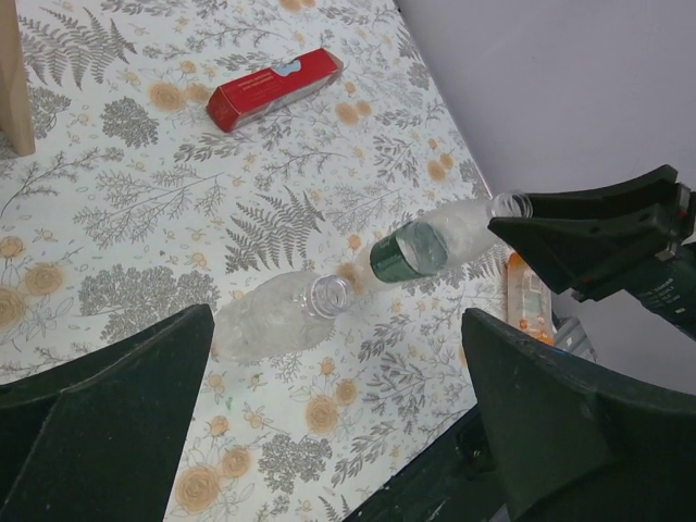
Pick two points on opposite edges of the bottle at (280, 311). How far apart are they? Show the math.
Real span ≈ 6.0 cm
Edge pixels: (273, 278), (289, 352)
Span in the image = √((289 − 273)² + (352 − 278)²) = 76 px
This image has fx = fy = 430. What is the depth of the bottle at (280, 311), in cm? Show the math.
Depth = focal length × real span / span in the image = 430 × 6.0 / 76 = 33.9 cm
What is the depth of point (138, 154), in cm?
46.1
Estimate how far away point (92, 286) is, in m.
0.401
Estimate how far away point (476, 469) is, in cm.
56.4
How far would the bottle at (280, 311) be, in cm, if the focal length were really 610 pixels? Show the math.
Depth = focal length × real span / span in the image = 610 × 6.0 / 76 = 48.2 cm
